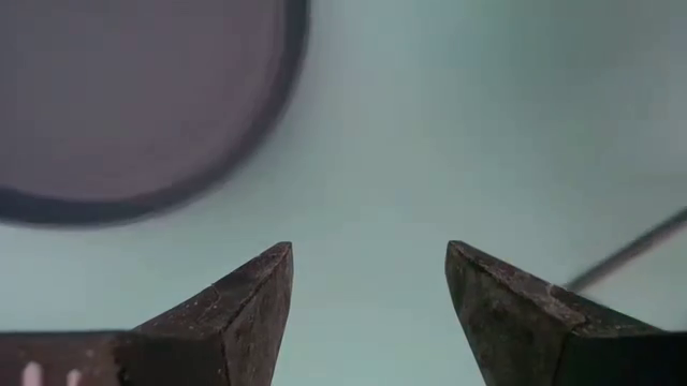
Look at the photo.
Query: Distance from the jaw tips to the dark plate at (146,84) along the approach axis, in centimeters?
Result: Approximately 7.8 cm.
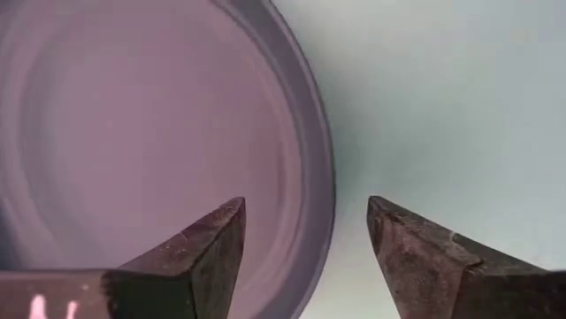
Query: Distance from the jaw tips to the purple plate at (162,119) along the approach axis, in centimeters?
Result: Approximately 4.3 cm.
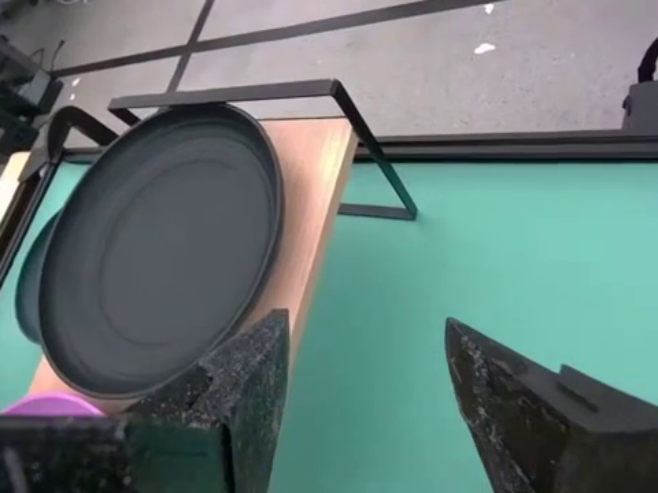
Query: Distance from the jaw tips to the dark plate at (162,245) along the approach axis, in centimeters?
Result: Approximately 18.2 cm.
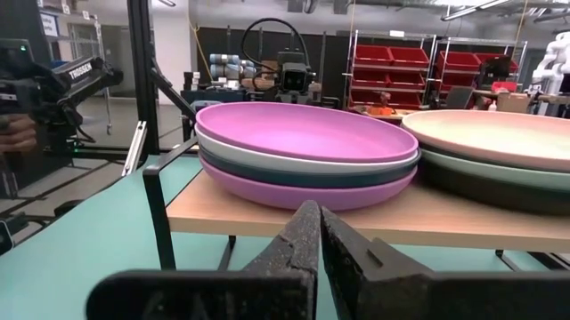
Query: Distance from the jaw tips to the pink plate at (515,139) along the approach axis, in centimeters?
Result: Approximately 20.4 cm.
